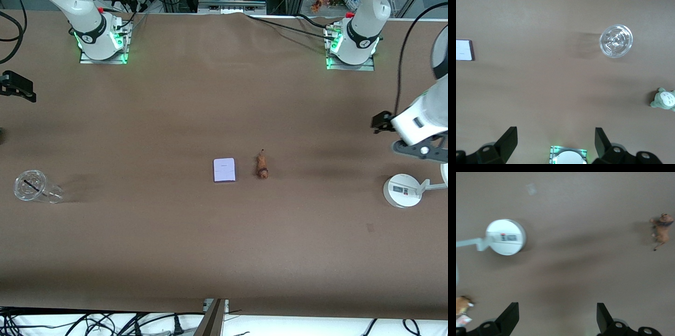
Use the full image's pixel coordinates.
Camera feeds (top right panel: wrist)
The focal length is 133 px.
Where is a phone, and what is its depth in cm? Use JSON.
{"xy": [463, 50], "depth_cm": 55.9}
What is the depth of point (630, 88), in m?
0.59
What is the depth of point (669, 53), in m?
0.54
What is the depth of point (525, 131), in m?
0.69
